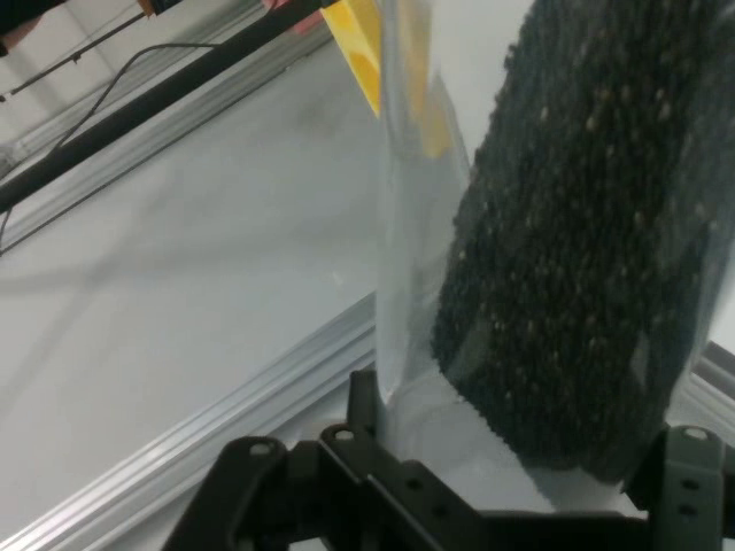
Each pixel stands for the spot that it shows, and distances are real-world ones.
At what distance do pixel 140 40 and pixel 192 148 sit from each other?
72.06 inches

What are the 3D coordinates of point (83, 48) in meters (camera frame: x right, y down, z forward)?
(-1.438, -1.145, 3.542)

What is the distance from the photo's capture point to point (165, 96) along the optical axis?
666 millimetres

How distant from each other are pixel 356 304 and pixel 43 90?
10.782 feet

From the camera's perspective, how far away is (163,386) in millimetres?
1187

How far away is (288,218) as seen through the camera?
1451mm

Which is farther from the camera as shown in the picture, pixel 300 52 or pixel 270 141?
pixel 300 52

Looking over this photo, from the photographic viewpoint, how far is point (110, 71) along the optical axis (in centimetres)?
368.4

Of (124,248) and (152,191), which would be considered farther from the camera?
(152,191)

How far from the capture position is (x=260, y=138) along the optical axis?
1.917m

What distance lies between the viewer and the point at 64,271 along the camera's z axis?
182.1 centimetres

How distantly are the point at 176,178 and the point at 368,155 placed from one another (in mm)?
734

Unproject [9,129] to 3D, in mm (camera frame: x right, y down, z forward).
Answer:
(-1871, -764, 3663)

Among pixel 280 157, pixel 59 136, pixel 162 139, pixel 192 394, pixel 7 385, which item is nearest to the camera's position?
pixel 192 394

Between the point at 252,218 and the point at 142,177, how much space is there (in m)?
0.762

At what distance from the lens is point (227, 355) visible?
116.6 centimetres

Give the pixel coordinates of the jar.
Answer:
(551, 254)

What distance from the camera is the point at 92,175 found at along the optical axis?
232.0cm
